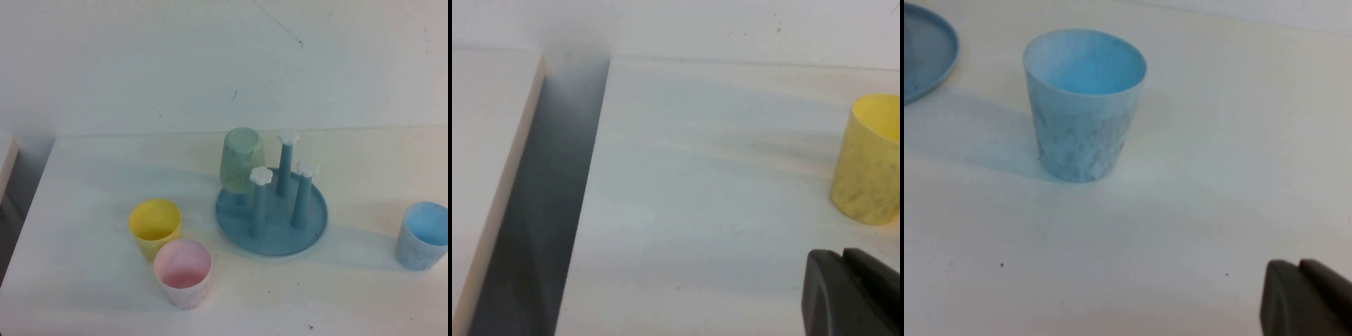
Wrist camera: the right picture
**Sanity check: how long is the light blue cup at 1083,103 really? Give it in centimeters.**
9.9

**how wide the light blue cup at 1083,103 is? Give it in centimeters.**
6.6

